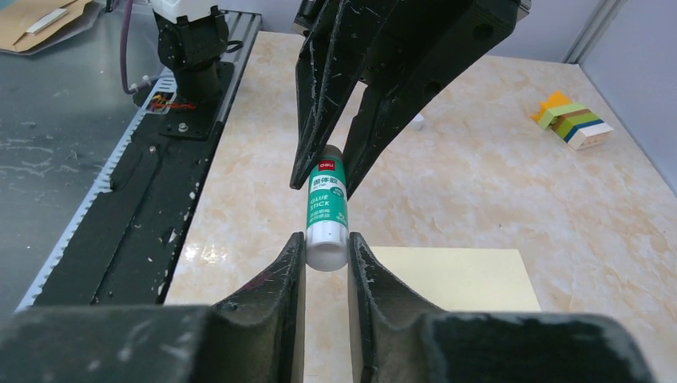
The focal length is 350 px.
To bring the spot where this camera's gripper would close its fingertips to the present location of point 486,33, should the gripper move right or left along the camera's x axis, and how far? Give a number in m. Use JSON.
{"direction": "right", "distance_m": 0.063}

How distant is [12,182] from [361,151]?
481 millimetres

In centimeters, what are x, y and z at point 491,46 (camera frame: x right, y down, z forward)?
(6.2, -6.0, 14.0)

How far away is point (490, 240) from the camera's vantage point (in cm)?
44.4

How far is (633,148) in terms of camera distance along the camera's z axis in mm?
595

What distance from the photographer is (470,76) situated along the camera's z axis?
0.68 m

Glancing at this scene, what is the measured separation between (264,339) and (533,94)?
0.76m

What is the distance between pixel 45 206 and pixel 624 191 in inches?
31.43

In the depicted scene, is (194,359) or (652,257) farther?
(652,257)

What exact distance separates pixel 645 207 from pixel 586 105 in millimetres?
246

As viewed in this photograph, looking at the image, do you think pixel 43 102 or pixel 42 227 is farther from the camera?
pixel 43 102

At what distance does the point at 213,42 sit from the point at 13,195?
0.31 m

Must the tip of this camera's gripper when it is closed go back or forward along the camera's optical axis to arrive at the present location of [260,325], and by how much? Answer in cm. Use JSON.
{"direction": "back", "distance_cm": 9.7}

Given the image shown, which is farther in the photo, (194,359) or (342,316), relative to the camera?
(342,316)

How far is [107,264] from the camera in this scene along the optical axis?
0.37 metres

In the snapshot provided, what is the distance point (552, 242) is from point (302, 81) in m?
0.42

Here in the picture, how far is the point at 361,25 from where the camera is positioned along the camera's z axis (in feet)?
0.46

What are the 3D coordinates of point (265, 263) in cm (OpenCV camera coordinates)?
(-8.4, 8.0, 39.5)

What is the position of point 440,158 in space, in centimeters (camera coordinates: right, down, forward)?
(15.6, -5.5, 53.0)

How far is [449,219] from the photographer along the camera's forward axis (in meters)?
0.46

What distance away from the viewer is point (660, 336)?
1.266ft

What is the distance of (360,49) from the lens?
147 millimetres

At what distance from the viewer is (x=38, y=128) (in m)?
0.48

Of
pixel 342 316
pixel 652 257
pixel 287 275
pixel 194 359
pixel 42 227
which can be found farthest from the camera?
pixel 652 257

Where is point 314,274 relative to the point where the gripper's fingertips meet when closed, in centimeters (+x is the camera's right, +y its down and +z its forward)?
(-2.4, 7.1, 24.4)

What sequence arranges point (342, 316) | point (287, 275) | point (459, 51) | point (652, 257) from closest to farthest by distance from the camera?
point (287, 275) → point (459, 51) → point (342, 316) → point (652, 257)

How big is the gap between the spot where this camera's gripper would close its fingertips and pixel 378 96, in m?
0.08
